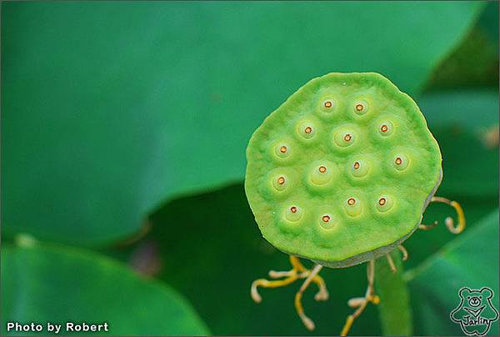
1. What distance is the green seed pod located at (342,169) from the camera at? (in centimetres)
38.8 cm
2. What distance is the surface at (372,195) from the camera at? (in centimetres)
38.3 cm
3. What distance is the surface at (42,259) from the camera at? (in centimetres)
53.8 cm
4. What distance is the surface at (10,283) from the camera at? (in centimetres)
53.1 cm
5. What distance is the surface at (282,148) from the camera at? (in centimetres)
39.3 cm
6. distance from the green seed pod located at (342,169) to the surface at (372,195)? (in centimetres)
1.6 cm
